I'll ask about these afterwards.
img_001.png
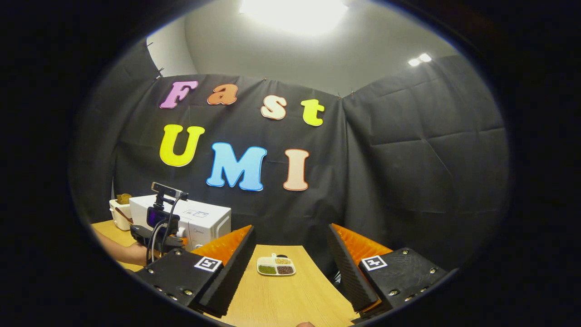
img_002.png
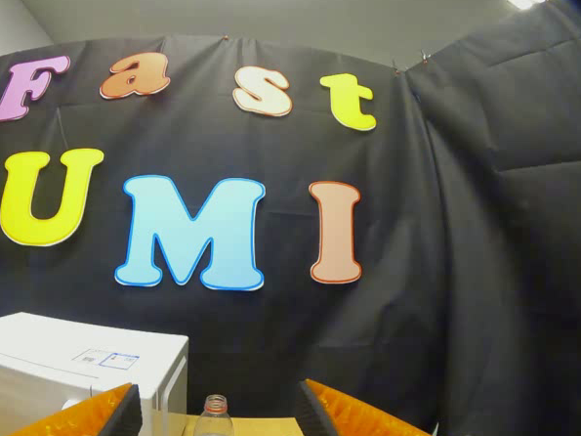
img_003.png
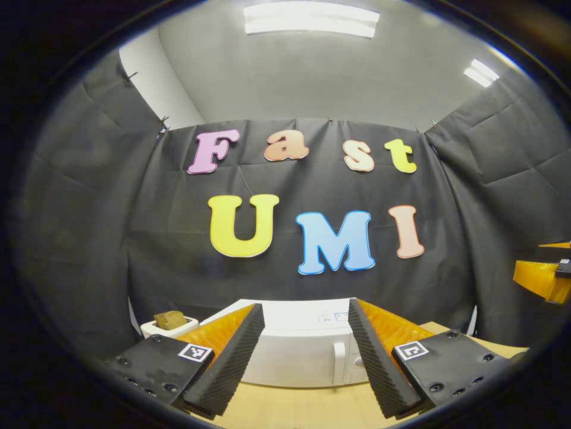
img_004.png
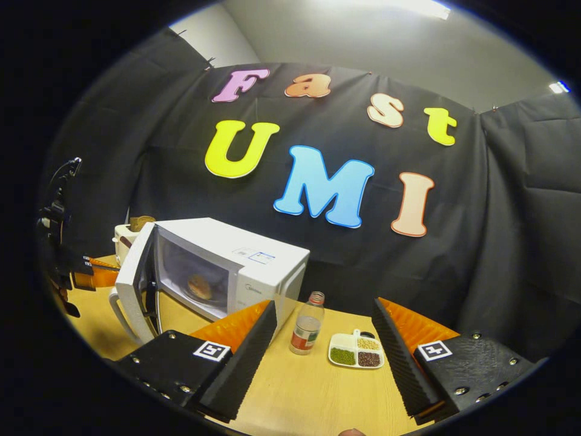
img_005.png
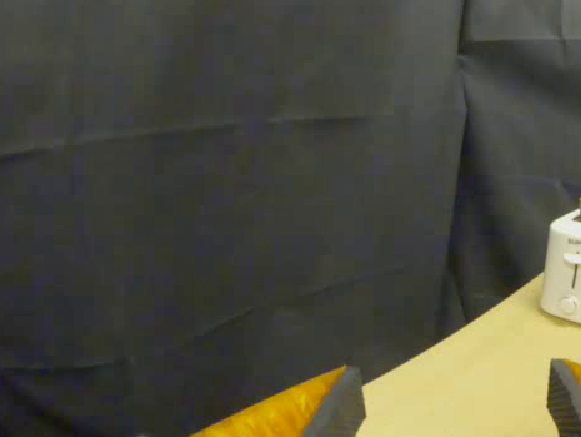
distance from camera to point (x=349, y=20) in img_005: 749 mm.
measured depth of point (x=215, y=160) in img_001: 867 mm.
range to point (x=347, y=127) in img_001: 963 mm.
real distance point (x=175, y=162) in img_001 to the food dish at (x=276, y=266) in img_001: 939 mm.
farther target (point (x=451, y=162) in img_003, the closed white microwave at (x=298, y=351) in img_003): Point (x=451, y=162) in img_003.
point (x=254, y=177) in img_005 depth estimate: 731 mm.
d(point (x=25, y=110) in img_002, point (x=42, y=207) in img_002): 461 mm.
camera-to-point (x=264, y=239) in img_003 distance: 878 mm.
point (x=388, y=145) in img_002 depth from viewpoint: 978 mm.
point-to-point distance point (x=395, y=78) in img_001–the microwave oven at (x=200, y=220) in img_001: 1276 mm.
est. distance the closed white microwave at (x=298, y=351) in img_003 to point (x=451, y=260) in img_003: 916 mm.
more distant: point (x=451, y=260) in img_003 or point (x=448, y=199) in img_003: Point (x=448, y=199) in img_003.
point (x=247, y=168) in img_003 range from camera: 1042 mm.
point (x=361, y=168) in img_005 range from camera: 842 mm.
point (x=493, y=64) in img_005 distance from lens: 906 mm.
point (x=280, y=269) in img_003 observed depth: 835 mm.
